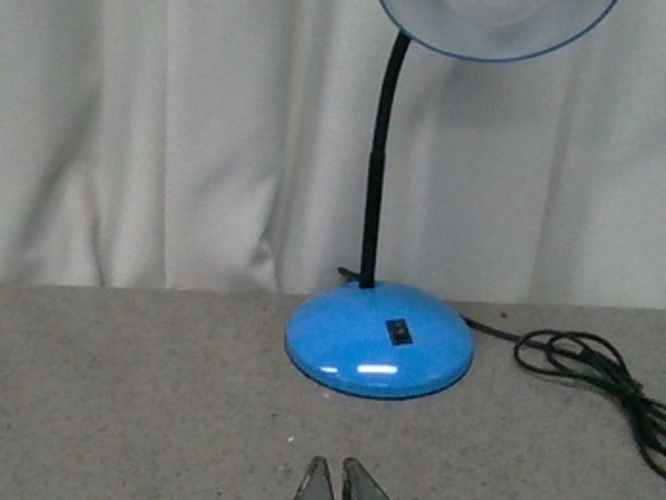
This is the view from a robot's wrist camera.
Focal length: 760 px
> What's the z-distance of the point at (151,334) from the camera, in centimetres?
58.1
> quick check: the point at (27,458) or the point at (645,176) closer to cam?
point at (27,458)
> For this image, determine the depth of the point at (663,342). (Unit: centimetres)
61.1
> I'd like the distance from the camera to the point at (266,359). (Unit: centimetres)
56.0
